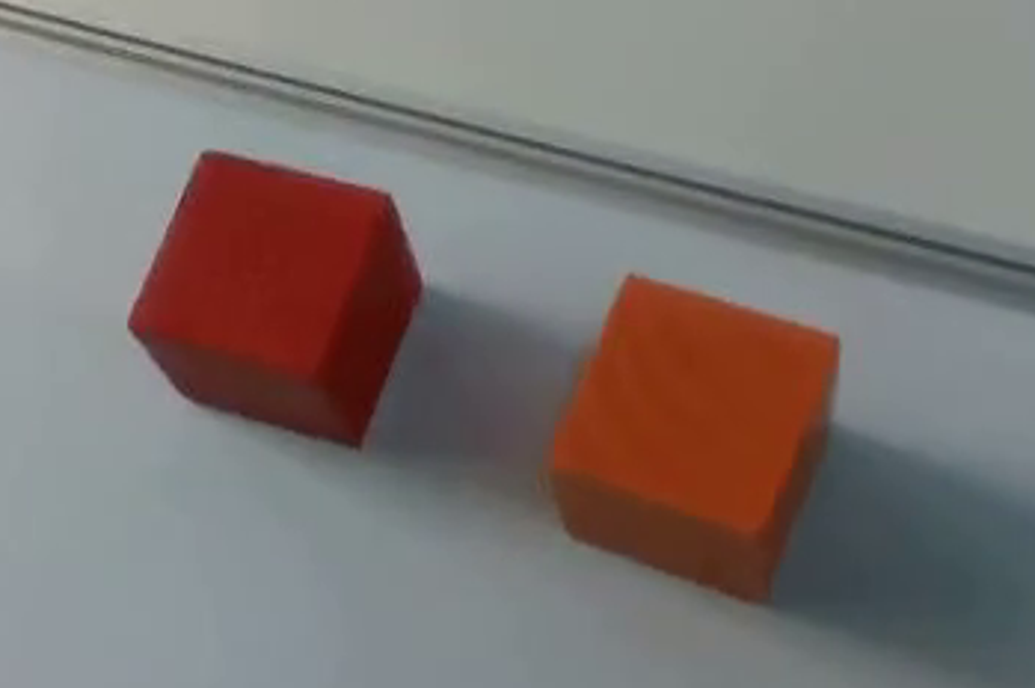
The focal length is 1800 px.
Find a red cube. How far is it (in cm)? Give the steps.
Pixel: (283, 286)
Edges: (162, 249), (398, 338)
Apparent span = sqrt((398 - 162)**2 + (338 - 249)**2) = 252 px
True span ~ 6.3 cm
Depth = focal length * true span / apparent span = 1800 * 6.3 / 252 = 45.0 cm
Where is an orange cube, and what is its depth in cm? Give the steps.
Pixel: (692, 437)
Edges: (646, 560), (737, 309)
Apparent span = sqrt((737 - 646)**2 + (560 - 309)**2) = 267 px
True span ~ 6.2 cm
Depth = focal length * true span / apparent span = 1800 * 6.2 / 267 = 41.8 cm
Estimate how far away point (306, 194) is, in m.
0.421
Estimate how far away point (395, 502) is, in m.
0.446
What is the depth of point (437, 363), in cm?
45.6
